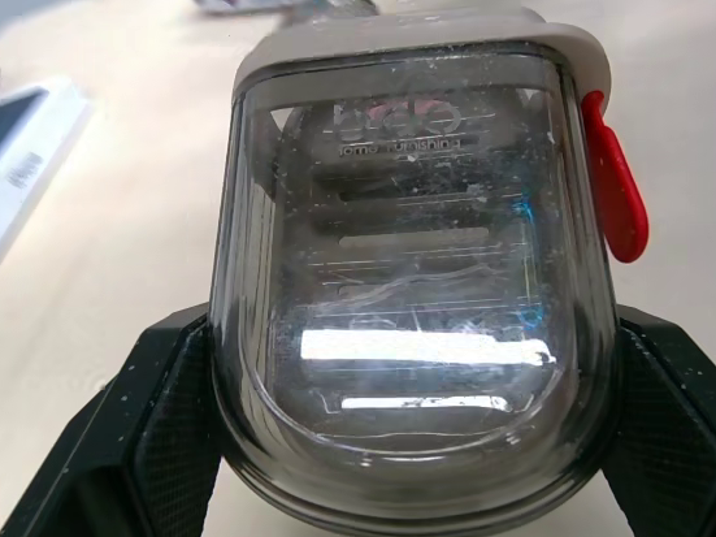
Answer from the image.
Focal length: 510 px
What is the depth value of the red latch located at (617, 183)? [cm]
9.1
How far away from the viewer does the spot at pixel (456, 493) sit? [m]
0.068
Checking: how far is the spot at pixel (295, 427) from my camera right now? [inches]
2.8
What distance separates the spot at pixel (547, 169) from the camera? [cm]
8.5
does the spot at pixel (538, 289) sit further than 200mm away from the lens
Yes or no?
no
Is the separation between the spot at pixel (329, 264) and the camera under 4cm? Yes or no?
no
